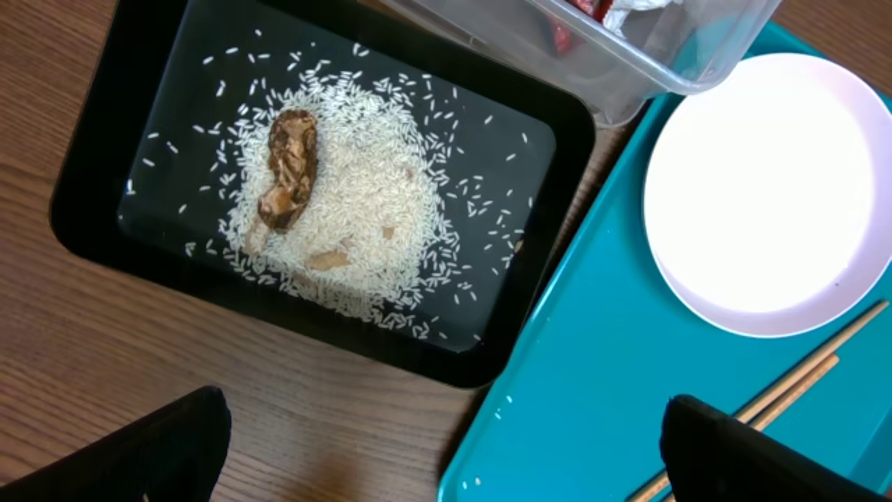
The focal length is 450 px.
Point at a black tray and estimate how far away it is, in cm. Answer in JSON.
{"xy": [128, 232], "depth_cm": 28.4}
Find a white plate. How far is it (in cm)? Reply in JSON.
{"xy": [770, 183], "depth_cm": 31.1}
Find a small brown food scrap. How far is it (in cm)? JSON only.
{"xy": [283, 202], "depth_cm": 27.1}
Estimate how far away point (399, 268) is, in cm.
29.8
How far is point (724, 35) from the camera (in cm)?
21.3
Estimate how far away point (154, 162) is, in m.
0.28
